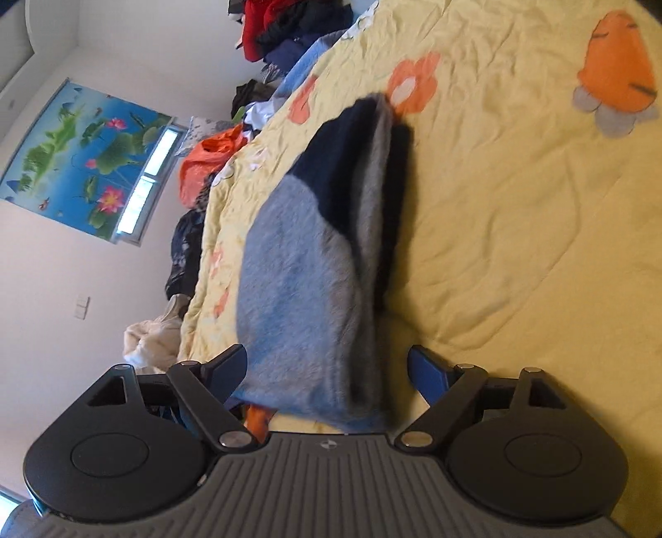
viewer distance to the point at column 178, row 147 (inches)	89
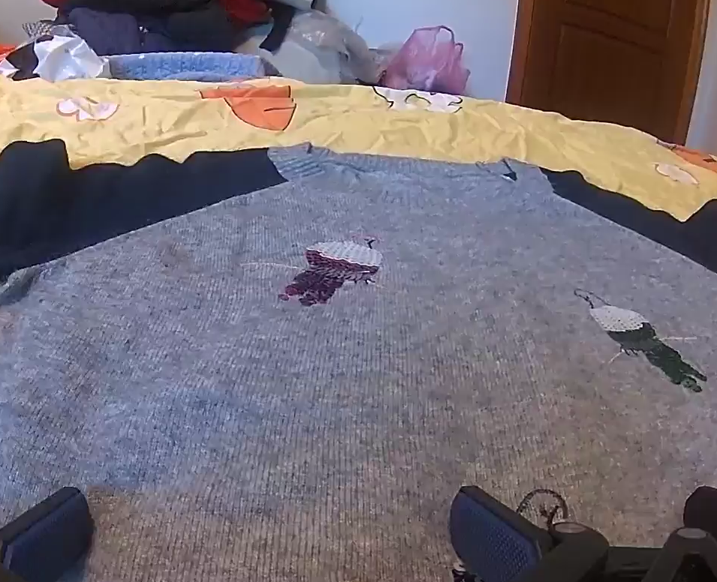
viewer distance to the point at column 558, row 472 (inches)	6
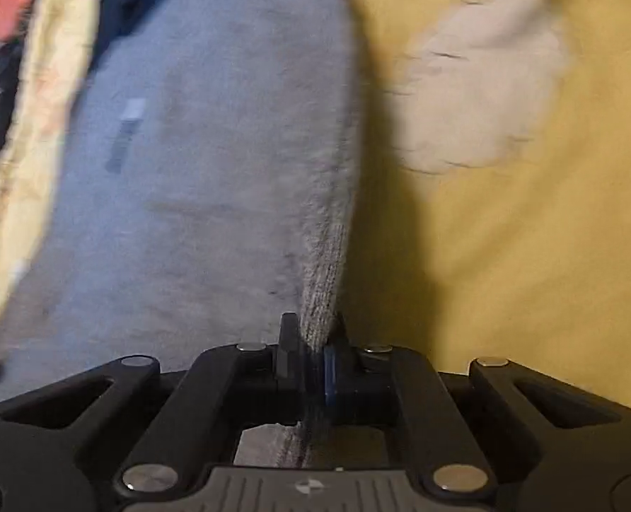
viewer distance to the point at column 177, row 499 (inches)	2
